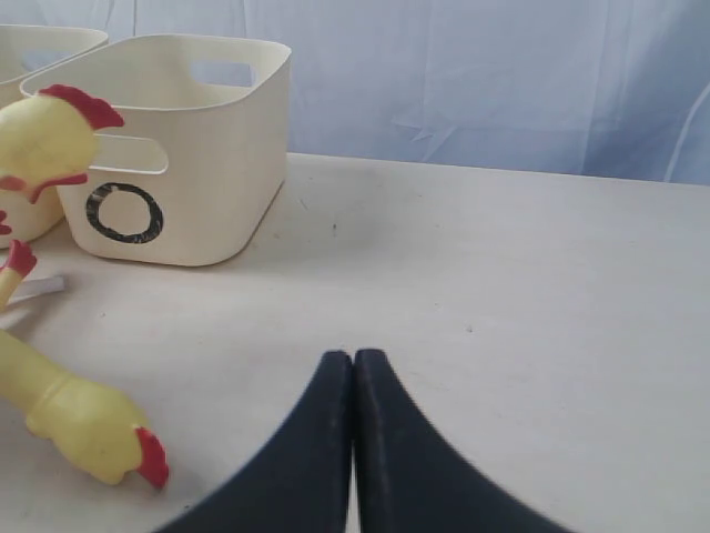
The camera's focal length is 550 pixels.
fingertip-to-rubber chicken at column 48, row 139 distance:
10.4 inches
